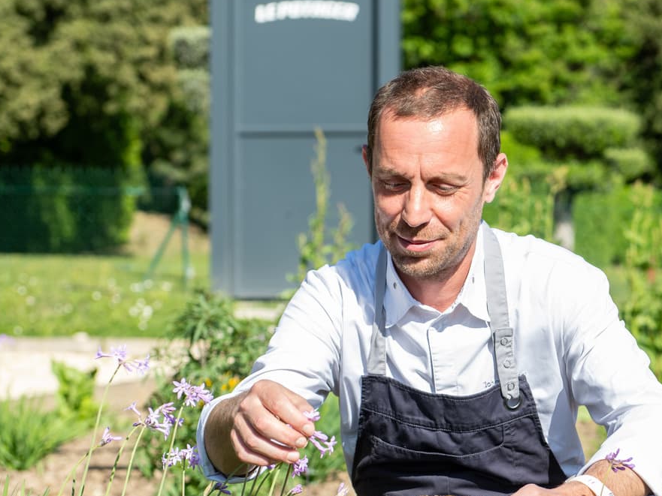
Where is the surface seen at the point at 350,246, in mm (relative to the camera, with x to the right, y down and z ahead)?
(118, -9, 6816)

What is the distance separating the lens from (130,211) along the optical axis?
25.7 metres

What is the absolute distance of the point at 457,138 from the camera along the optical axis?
2.16m

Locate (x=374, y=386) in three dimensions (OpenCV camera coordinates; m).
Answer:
(0.09, 0.28, 2.33)

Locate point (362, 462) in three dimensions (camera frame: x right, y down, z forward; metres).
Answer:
(0.07, 0.45, 2.36)

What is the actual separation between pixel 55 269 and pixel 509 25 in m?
13.6

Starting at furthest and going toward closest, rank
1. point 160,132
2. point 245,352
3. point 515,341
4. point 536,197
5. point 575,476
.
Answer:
point 160,132 > point 536,197 > point 245,352 > point 515,341 > point 575,476

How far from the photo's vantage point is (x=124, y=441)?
2.07 meters

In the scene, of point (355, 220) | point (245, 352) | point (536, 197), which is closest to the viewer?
point (245, 352)

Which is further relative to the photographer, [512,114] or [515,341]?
[512,114]

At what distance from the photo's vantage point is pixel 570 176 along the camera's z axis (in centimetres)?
2195

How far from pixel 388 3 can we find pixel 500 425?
8.87 metres

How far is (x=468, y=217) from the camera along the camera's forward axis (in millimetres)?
2221

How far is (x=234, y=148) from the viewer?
11174mm

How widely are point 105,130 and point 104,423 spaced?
24500 millimetres

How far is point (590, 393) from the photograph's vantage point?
2232mm

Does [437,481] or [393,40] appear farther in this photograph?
[393,40]

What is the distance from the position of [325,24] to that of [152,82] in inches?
559

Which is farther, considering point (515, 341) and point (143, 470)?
point (143, 470)

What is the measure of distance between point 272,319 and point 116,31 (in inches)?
772

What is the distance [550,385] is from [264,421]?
699 mm

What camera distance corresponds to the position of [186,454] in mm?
2113

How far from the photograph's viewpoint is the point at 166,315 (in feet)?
34.0
